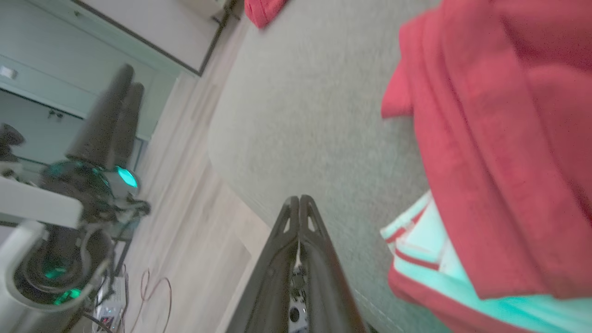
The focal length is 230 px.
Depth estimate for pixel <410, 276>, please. About 10.5 cm
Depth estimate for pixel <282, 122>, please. About 24.1 cm
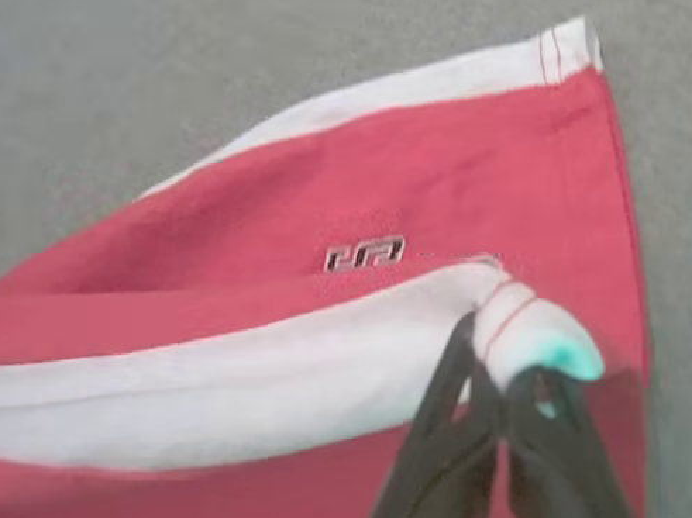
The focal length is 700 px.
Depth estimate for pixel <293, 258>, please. About 23.6 cm
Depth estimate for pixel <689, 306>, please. About 18.6 cm
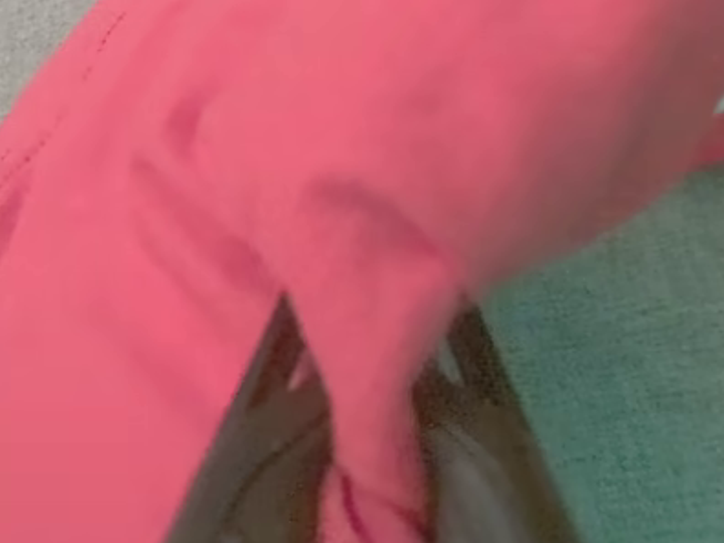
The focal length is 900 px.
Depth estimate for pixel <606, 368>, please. About 16.9 cm
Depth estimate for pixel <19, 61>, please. About 24.2 cm
